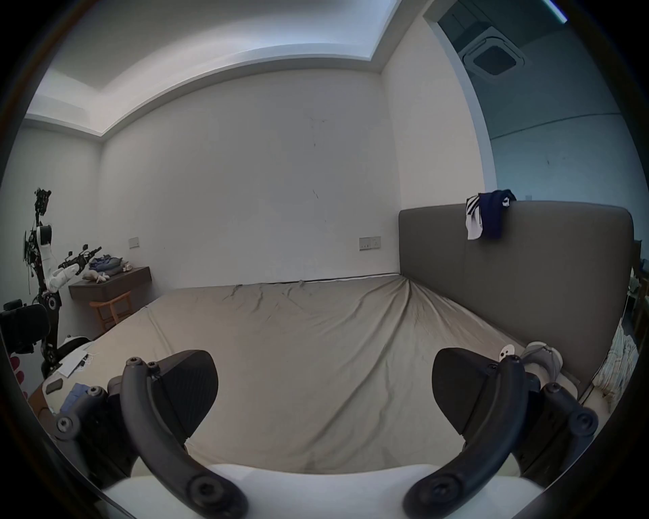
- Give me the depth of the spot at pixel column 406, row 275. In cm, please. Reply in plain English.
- Along the camera's viewing axis, the spot at pixel column 406, row 275 is 137.0cm out.
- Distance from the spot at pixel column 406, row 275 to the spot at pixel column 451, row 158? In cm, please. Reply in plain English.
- The spot at pixel column 451, row 158 and the spot at pixel column 406, row 275 are 88.2cm apart.
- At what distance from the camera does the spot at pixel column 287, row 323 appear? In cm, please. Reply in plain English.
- As far as I can tell, the spot at pixel column 287, row 323 is 83.9cm from the camera.
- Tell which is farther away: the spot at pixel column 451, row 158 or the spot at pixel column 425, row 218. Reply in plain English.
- As for the spot at pixel column 451, row 158 and the spot at pixel column 425, row 218, the farther away is the spot at pixel column 425, row 218.
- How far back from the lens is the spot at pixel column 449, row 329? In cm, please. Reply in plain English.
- The depth at the spot at pixel column 449, row 329 is 63.6cm.
